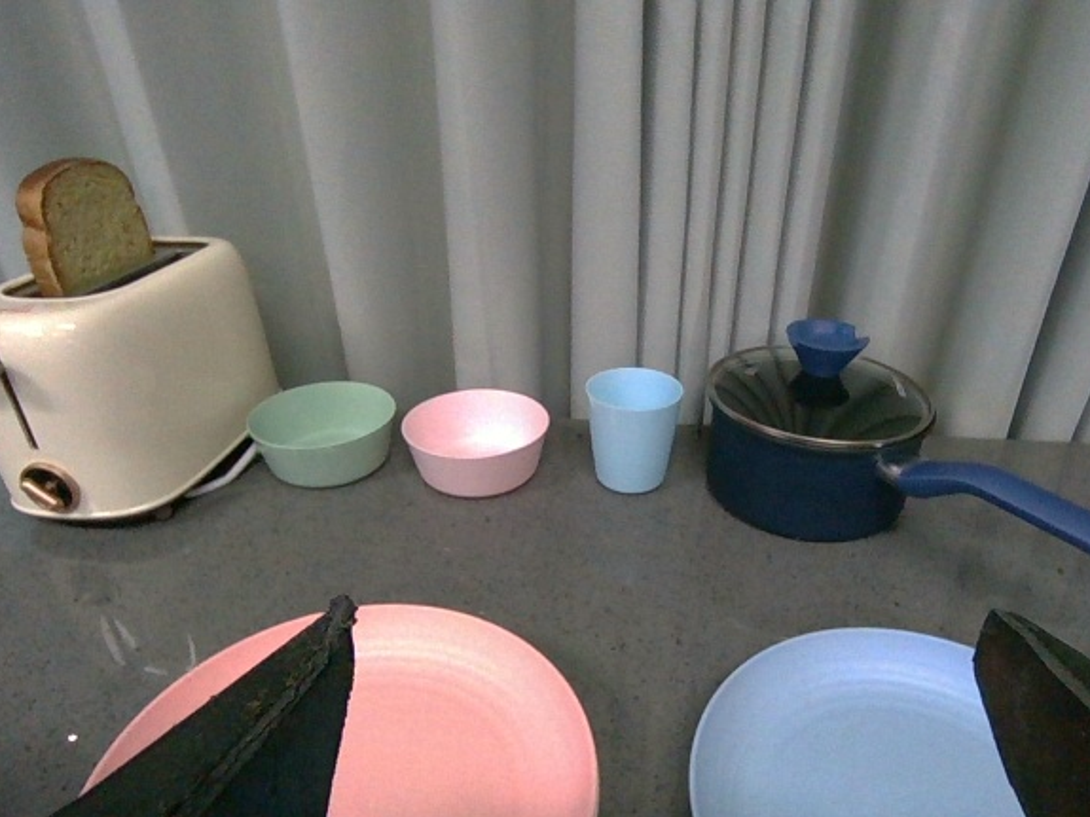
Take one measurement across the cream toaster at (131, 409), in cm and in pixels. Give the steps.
True size ≈ 15.6 cm
Opposite edges: (98, 291), (160, 510)
Apparent size = √((160 − 98)² + (510 − 291)²) = 228 px
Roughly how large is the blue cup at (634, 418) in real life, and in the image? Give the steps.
True size ≈ 10.2 cm
Opposite edges: (634, 368), (634, 491)
Apparent size = 491 − 368 = 123 px
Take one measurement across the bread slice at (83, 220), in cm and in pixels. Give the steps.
True size ≈ 9.1 cm
Opposite edges: (23, 247), (136, 197)
Apparent size = √((136 − 23)² + (247 − 197)²) = 124 px
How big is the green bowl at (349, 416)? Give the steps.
True size ≈ 10.7 cm
Opposite edges: (251, 434), (389, 434)
Apparent size = 389 − 251 = 138 px
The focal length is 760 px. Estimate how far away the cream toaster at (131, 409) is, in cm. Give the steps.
Depth = focal length × true size ÷ apparent size = 760 × 15.6 ÷ 228 = 52.0 cm
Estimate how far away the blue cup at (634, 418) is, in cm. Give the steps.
Depth = focal length × true size ÷ apparent size = 760 × 10.2 ÷ 123 = 63.0 cm
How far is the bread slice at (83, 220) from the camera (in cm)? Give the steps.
Depth = focal length × true size ÷ apparent size = 760 × 9.1 ÷ 124 = 55.8 cm
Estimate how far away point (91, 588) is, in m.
0.490
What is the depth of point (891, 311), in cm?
63.3
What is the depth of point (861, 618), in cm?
48.3
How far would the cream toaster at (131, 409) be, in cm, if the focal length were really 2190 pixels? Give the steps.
Depth = focal length × true size ÷ apparent size = 2190 × 15.6 ÷ 228 = 149.8 cm
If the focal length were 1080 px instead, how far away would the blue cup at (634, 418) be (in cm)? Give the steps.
Depth = focal length × true size ÷ apparent size = 1080 × 10.2 ÷ 123 = 89.6 cm
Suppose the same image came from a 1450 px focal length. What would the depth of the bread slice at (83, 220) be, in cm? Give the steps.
Depth = focal length × true size ÷ apparent size = 1450 × 9.1 ÷ 124 = 106.4 cm
